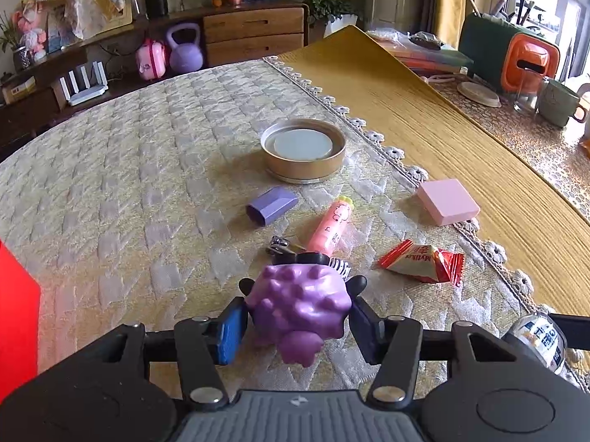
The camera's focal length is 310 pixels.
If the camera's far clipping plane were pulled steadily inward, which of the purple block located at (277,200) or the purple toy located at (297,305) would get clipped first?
the purple block
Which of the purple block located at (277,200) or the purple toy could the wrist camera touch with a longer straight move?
the purple block
